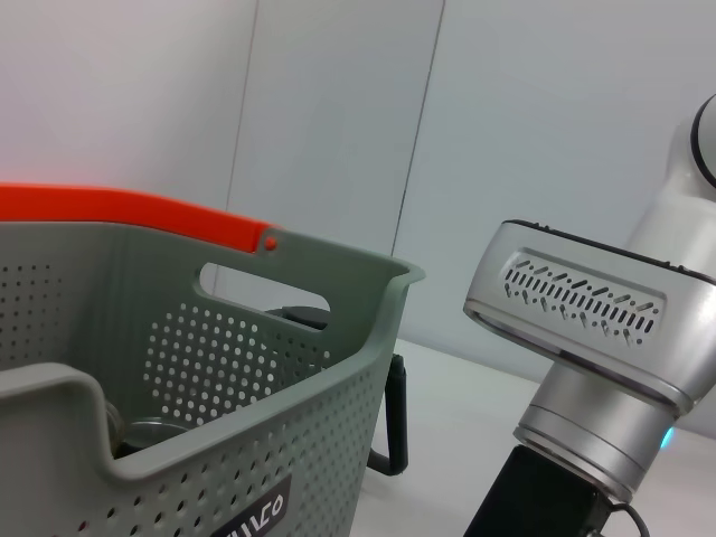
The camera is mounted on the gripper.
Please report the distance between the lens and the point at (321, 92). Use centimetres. It's 72.9 cm away.
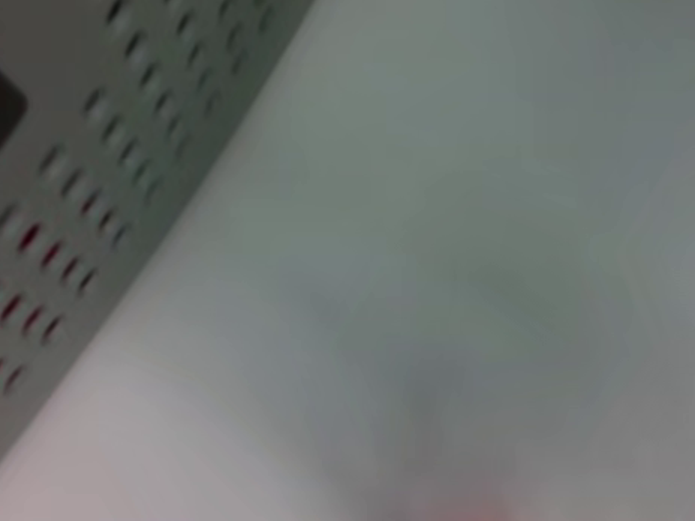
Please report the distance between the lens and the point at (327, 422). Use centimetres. It's 19.4 cm away.
